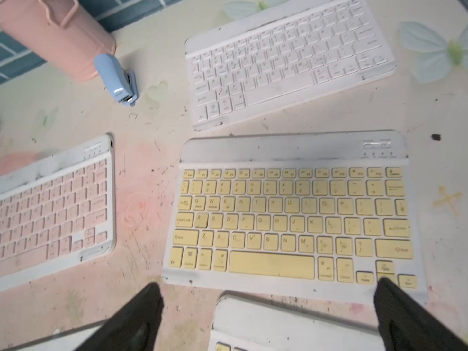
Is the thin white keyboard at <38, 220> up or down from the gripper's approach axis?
down
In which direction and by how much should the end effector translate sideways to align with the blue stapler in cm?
20 centimeters to the left
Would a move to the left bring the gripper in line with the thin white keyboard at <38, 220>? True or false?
true
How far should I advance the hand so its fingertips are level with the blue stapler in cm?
approximately 24 centimeters
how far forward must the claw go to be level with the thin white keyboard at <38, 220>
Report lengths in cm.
approximately 16 centimeters
